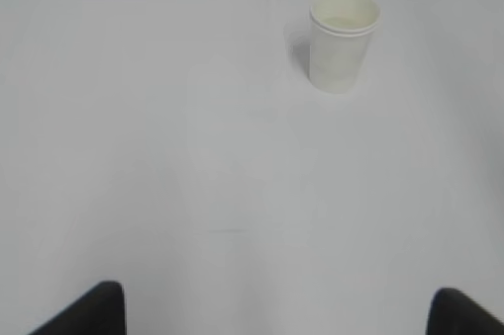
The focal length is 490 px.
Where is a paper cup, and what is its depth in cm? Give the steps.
Position in the image: (344, 15)
Opposite edges: (311, 31), (366, 49)
Span in the image = √((366 − 311)² + (49 − 31)²) = 58 px
Actual span ≈ 5.9 cm
Distance = focal length × actual span / span in the image = 490 × 5.9 / 58 = 49.8 cm
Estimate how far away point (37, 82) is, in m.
0.513
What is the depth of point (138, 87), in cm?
51.7
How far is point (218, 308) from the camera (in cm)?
36.3
